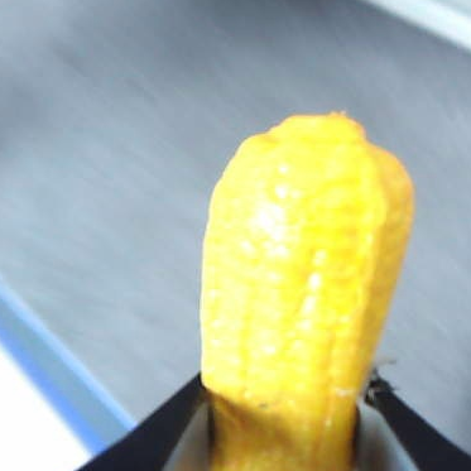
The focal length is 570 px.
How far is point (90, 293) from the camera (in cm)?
33.5
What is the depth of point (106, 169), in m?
0.349
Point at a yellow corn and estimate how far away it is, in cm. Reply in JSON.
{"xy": [307, 234], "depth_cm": 9.6}
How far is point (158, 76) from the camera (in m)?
0.352
